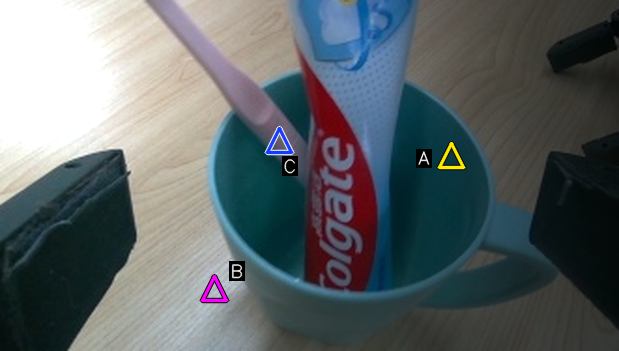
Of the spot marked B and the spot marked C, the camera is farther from the spot marked B.
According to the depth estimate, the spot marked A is 0.146 m from the camera.
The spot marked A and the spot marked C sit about 0.062 m from each other.
